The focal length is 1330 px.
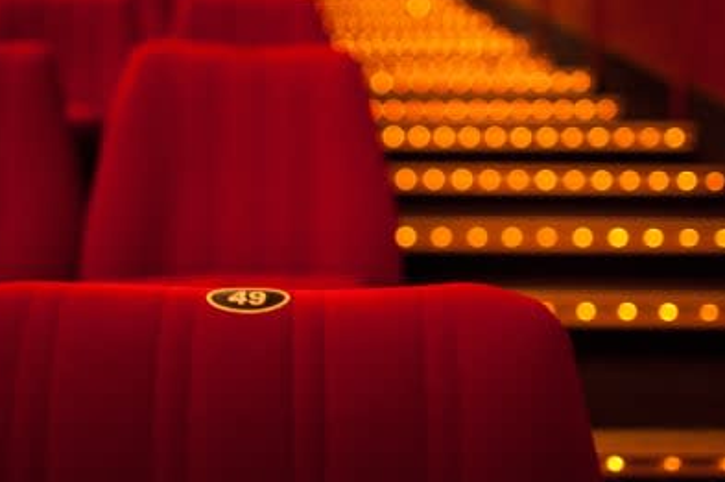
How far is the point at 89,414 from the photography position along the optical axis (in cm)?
78

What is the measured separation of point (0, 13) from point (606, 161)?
4.26ft

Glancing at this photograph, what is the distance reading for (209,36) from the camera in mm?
2557

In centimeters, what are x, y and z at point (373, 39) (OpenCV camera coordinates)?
(4, -64, 426)

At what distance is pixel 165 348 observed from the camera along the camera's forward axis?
31.0 inches

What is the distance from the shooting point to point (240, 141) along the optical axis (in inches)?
68.5

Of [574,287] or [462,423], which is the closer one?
[462,423]

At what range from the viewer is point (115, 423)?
30.5 inches

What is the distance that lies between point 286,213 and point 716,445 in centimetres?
62

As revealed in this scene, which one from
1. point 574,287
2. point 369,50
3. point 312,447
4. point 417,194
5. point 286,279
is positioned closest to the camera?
point 312,447

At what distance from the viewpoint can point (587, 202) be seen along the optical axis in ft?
8.41

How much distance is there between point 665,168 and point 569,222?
0.39 metres

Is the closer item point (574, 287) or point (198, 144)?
point (198, 144)

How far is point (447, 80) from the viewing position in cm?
353

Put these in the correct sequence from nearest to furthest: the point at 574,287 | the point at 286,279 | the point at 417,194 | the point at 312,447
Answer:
1. the point at 312,447
2. the point at 286,279
3. the point at 574,287
4. the point at 417,194

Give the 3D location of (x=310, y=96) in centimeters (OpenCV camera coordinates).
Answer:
(-7, -19, 177)

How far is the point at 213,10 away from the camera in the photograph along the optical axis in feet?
8.45

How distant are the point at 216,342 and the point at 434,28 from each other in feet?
13.2

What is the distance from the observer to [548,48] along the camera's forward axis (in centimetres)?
416

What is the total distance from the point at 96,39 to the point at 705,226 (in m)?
1.43

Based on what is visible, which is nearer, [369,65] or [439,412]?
[439,412]

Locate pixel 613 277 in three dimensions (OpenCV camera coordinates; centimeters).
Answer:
(42, 6, 224)

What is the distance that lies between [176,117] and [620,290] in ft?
2.53
